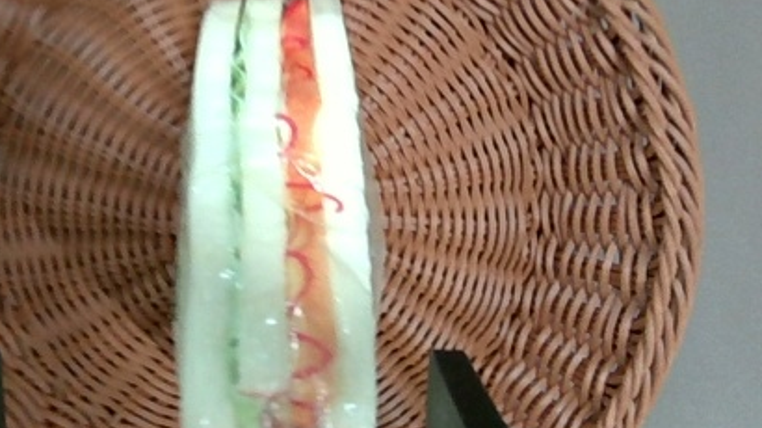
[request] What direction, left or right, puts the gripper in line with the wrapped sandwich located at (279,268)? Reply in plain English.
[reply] Compared with the jaws, the wrapped sandwich located at (279,268) is off to the right.
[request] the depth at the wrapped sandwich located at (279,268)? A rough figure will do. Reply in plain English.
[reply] The camera is separated from the wrapped sandwich located at (279,268) by 7 inches.
